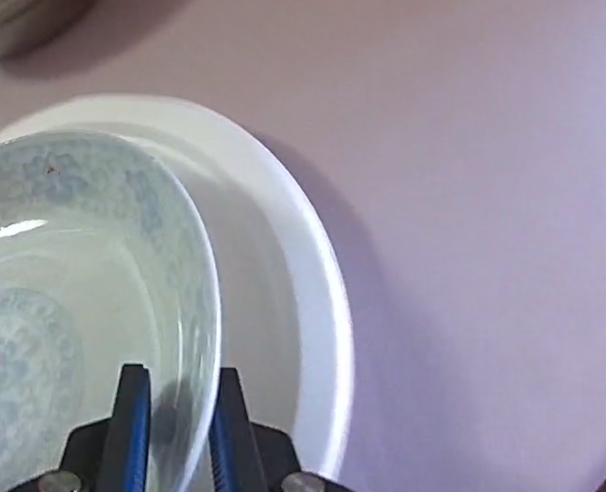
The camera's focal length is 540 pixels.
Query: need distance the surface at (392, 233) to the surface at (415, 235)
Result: 0.007 m
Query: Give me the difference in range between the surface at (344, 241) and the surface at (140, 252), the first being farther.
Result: 0.023 m
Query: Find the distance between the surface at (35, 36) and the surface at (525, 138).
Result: 0.240 m
